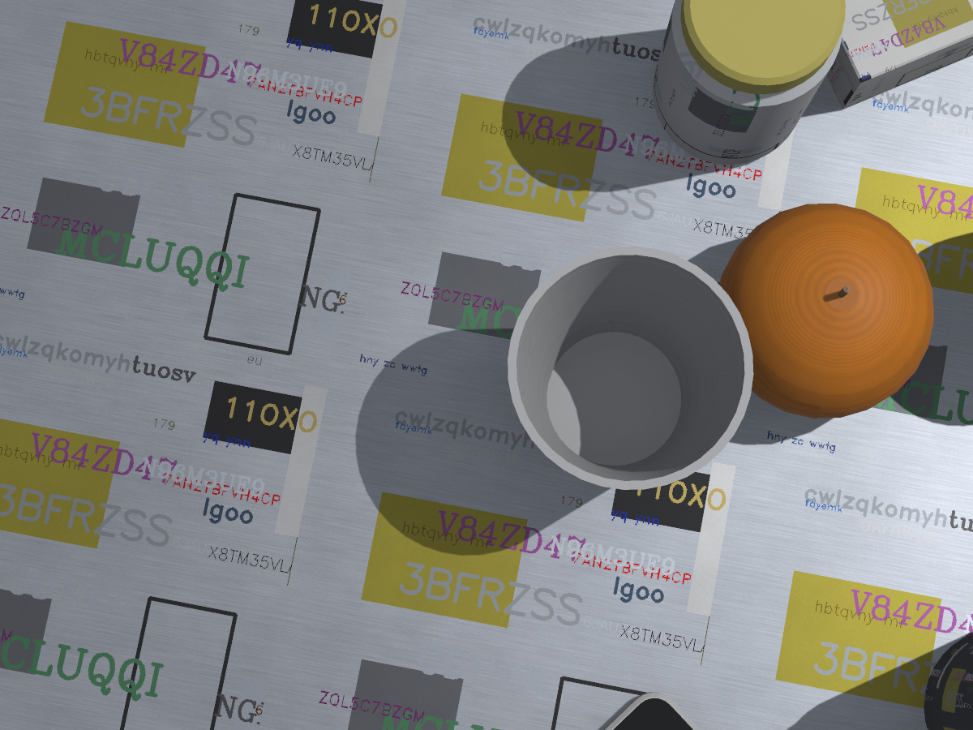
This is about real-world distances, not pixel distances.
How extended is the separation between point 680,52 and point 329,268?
171 millimetres

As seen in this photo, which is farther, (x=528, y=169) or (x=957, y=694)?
(x=528, y=169)

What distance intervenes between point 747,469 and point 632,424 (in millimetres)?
48

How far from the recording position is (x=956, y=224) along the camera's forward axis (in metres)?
0.74

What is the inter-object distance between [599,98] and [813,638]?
0.23 m

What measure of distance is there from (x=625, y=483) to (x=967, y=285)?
0.630ft

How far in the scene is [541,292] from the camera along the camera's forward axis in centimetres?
63.4

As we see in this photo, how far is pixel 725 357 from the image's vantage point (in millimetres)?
654

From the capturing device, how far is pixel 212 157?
74.2 centimetres

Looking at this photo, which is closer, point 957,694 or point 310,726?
point 957,694

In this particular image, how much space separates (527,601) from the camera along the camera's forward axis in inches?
28.25

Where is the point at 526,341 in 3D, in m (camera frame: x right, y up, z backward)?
(0.014, 0.008, -0.647)

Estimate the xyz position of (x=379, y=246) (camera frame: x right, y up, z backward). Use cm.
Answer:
(-4.2, 4.7, -73.6)

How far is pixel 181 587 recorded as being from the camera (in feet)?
2.36

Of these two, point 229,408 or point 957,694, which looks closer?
point 957,694

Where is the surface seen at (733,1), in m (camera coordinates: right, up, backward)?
(0.084, 0.124, -0.633)

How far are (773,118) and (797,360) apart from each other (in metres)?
0.09

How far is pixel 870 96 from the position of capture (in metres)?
0.74

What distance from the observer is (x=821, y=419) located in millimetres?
726

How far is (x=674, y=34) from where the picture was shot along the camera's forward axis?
652mm

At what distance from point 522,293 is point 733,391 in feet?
0.40
